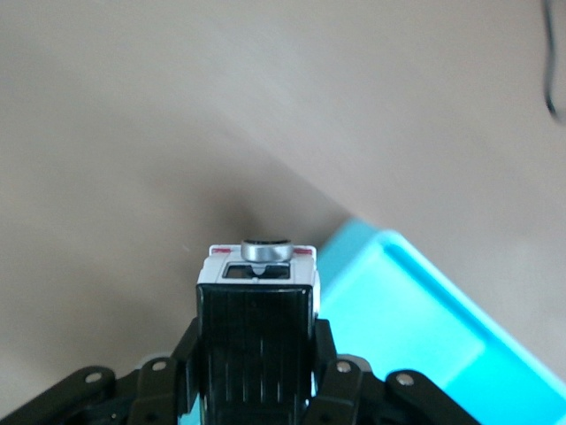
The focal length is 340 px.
Roughly how far is the white jeep toy located at (x=256, y=311) from the spot at pixel (x=38, y=331) in the actual scene? Measure in cm. 34.9 cm.
State how much farther from the camera the bin located at (x=425, y=311) is than the white jeep toy located at (x=256, y=311). Measure in cm. 24.3 cm.
How much is the distance from the spot at pixel (x=240, y=235) to the bin located at (x=425, y=311)? Measure in cm. 21.6 cm.
How much more distant from the viewpoint is the spot at pixel (x=534, y=266) than the spot at pixel (x=342, y=368)? Measure in cm. 25.6 cm.
What's the distance from my viewpoint to the spot at pixel (x=322, y=266)? Measure in cm. 30.5 cm.
depth check: the spot at pixel (x=136, y=336) vs the spot at pixel (x=439, y=401), which is farther The spot at pixel (x=136, y=336).
Report the depth value at the spot at pixel (x=240, y=235). Measure in cm. 34.6 cm.
The spot at pixel (x=534, y=266) to the spot at pixel (x=322, y=266), how far? Measure in cm. 24.8 cm.
